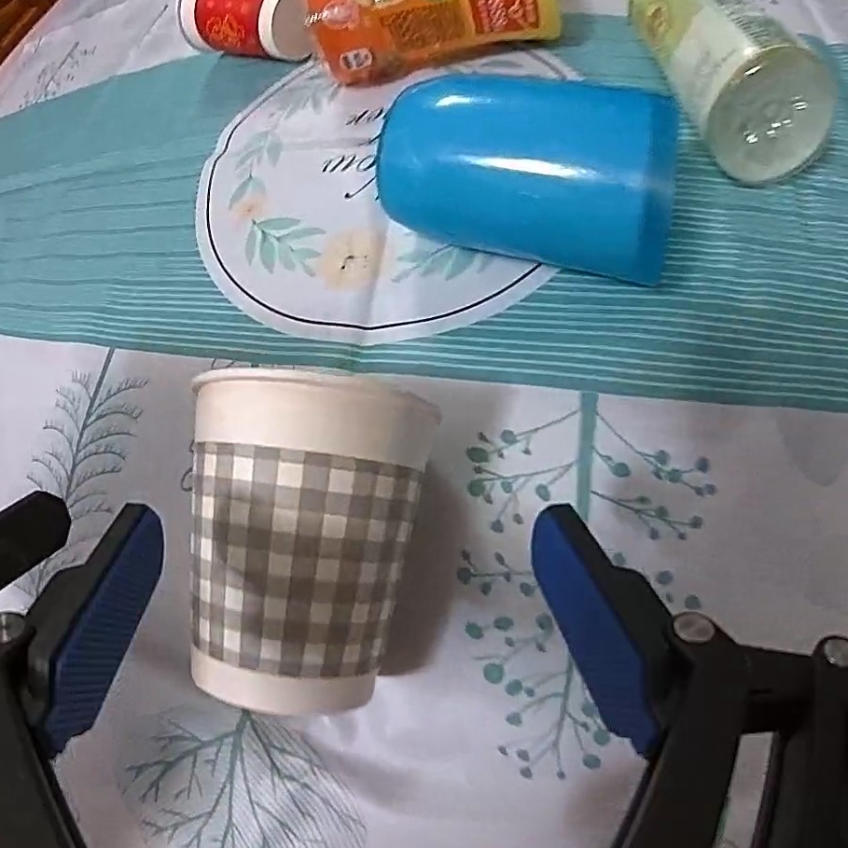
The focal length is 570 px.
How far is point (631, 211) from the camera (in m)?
0.151
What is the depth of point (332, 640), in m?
0.127
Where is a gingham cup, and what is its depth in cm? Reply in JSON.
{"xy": [306, 462], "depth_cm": 13.2}
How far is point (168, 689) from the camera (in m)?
0.178
